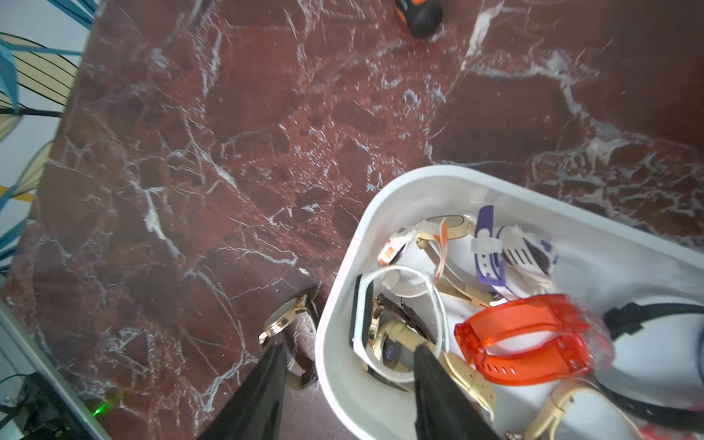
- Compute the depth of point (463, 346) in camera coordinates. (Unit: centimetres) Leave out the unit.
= 16.4
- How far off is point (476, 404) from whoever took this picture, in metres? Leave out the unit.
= 0.151
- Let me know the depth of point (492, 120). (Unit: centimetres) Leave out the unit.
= 19.4
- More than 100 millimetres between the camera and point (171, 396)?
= yes
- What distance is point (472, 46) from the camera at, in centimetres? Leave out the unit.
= 19.9
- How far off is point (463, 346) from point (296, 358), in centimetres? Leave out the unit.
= 15.2
